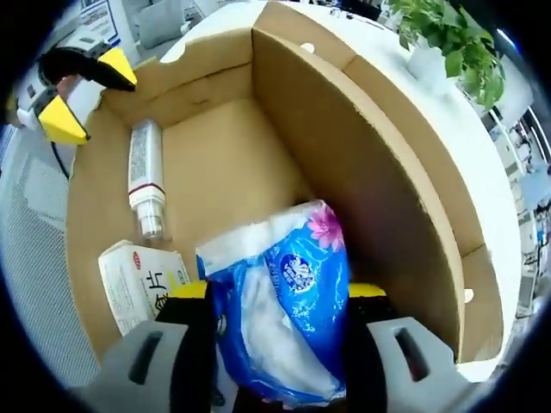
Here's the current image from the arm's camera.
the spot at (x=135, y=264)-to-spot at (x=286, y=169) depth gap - 8.1 cm
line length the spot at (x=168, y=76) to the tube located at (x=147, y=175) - 9.1 cm
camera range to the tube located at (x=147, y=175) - 12.0 cm
